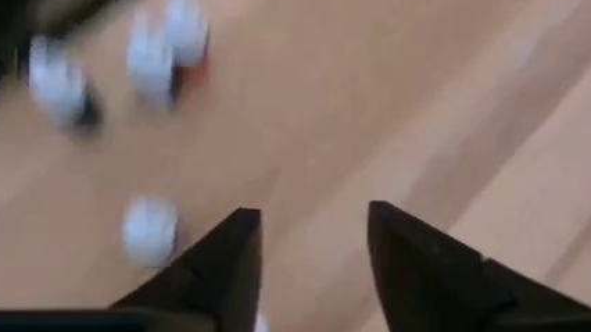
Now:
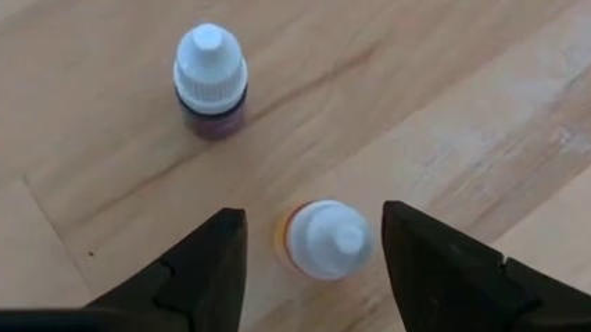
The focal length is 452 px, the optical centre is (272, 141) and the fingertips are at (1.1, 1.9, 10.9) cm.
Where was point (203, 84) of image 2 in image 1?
[144, 235]
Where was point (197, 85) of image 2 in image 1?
[140, 237]
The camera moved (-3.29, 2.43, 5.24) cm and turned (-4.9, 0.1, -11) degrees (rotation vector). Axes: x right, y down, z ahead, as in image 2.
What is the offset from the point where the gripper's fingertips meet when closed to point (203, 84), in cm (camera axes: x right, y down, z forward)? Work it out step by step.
In image 1: (144, 235)
Lens distortion: small
Corrected for the turn = (144, 235) rotated by (4.9, -0.1, 11) degrees = (133, 170)
Parallax in y = 170 - 84 = 86 px
Pixels from centre = 170 - 141 = 29 px
Depth = (focal length * move down - pixels from centre * move ahead) / parallax = (452 * 2.43 - 29 * 5.24) / 86 = (1098.36 - 151.96) / 86 = 946.4 / 86 = 11.0 cm
Right of the camera = (x - centre x) * depth / focal length = (203 - 272) * 11.0 / 452 = -1.7 cm
Down from the camera = (y - centre y) * depth / focal length = (84 - 141) * 11.0 / 452 = -1.4 cm
From the fingertips = (right, down, depth) - fingertips = (-1.7, -1.4, 11.0) - (1.1, 1.9, 10.9) = (-2.8, -3.3, 0.1) cm
Would the fingertips close on that exact spot? no
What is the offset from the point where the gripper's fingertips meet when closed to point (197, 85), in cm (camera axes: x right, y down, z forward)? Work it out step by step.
In image 1: (140, 237)
Lens distortion: small
Corrected for the turn = (140, 237) rotated by (4.9, -0.1, 11) degrees = (129, 171)
Parallax in y = 171 - 85 = 86 px
Pixels from centre = 171 - 141 = 30 px
Depth = (focal length * move down - pixels from centre * move ahead) / parallax = (452 * 2.43 - 30 * 5.24) / 86 = (1098.36 - 157.2) / 86 = 941.16 / 86 = 10.9 cm
Right of the camera = (x - centre x) * depth / focal length = (197 - 272) * 10.9 / 452 = -1.8 cm
Down from the camera = (y - centre y) * depth / focal length = (85 - 141) * 10.9 / 452 = -1.4 cm
From the fingertips = (right, down, depth) - fingertips = (-1.8, -1.4, 10.9) - (1.1, 1.9, 10.9) = (-2.9, -3.3, 0.0) cm
Would the fingertips close on that exact spot? no
